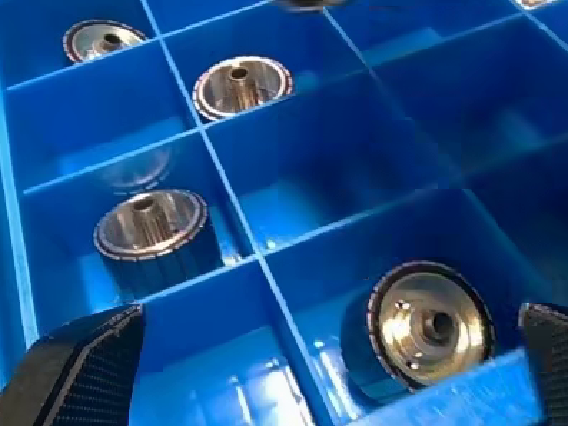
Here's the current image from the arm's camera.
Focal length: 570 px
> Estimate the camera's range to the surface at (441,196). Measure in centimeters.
15.1 centimeters
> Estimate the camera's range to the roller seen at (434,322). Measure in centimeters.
14.4 centimeters
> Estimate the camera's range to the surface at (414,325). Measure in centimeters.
14.3 centimeters
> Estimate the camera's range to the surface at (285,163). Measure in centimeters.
19.7 centimeters
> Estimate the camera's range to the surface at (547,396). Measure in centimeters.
9.0 centimeters
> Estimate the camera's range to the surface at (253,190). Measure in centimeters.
20.1 centimeters
